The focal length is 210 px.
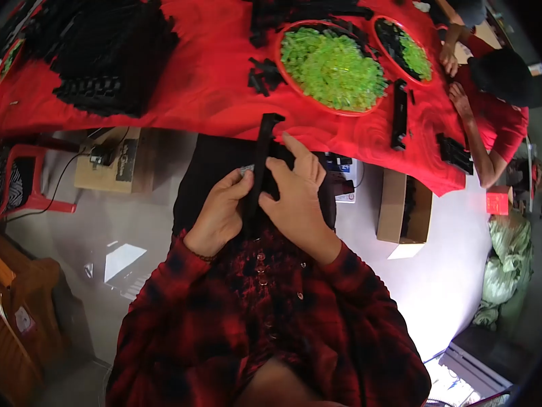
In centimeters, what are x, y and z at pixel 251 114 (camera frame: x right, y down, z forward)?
(-3.5, -16.4, 36.0)

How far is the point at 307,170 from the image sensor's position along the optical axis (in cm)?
27.9

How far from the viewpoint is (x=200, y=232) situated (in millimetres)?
290

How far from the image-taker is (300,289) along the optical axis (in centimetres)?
27.1

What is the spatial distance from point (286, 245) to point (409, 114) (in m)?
0.458

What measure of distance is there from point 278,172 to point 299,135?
131 millimetres

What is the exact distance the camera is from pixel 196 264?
0.935 ft

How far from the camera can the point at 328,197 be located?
467 mm

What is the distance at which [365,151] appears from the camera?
0.409 metres

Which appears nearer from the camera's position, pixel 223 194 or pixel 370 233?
pixel 223 194

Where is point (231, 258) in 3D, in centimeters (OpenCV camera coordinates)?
(-6.4, 9.1, 32.8)

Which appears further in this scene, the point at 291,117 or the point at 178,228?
the point at 178,228

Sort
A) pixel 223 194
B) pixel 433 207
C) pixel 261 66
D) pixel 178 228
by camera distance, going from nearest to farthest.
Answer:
pixel 223 194 → pixel 261 66 → pixel 178 228 → pixel 433 207

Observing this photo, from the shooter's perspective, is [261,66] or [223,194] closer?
[223,194]

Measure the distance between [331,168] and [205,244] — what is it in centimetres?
65.3

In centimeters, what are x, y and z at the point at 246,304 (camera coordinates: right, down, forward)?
(-3.0, 13.1, 24.6)

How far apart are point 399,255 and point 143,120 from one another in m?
1.155

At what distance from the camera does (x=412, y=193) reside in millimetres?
966

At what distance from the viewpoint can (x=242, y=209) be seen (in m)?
0.336

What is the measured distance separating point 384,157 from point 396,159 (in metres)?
0.041

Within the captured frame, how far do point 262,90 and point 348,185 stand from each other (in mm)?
554

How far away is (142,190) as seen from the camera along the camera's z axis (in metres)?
0.713

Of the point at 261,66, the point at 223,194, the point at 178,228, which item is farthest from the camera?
the point at 178,228
